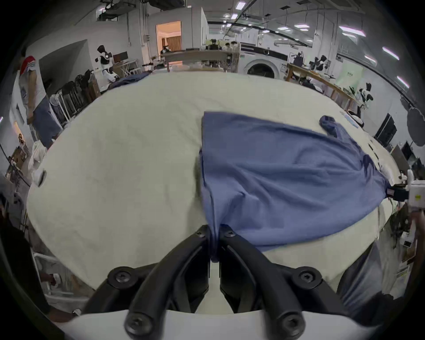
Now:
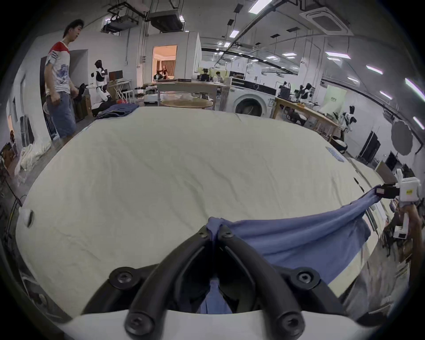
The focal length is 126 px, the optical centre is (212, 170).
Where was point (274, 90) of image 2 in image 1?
[286, 56]
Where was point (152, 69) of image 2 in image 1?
[158, 46]
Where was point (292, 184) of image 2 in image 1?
[304, 127]
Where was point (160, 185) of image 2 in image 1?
[172, 119]
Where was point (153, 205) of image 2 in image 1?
[164, 132]
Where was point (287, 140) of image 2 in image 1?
[299, 97]
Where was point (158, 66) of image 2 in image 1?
[164, 43]
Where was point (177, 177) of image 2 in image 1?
[188, 113]
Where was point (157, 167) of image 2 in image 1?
[169, 108]
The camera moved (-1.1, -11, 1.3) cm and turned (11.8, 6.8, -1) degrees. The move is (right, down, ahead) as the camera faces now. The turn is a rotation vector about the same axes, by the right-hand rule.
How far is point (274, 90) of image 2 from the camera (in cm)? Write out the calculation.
Match in image 1: (286, 56)
Lens distortion: too large to triangulate
Depth by eye ≈ 123.7 cm
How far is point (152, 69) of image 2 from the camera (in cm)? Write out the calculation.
Match in image 1: (158, 46)
Lens distortion: too large to triangulate
Depth by eye ≈ 425.9 cm
